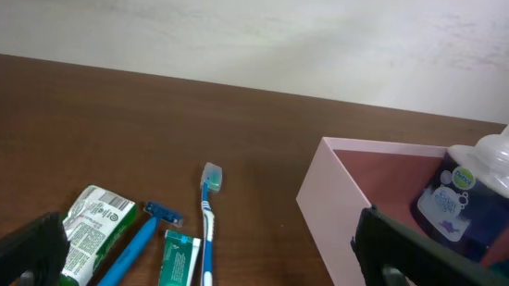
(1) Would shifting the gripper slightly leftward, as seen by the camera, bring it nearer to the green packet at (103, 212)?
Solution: Yes.
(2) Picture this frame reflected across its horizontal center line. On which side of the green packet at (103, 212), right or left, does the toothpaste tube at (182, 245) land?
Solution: Right.
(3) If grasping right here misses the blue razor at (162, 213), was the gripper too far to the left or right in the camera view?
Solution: Right.
